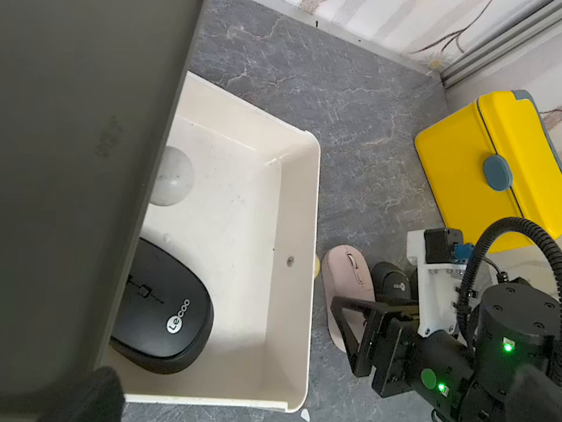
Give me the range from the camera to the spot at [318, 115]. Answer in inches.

21 inches

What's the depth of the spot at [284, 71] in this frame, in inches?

21 inches

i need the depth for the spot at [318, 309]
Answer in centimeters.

45 centimeters

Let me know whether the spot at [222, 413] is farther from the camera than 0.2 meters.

yes

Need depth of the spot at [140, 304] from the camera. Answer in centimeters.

25 centimeters

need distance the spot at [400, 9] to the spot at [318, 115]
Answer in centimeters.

28 centimeters

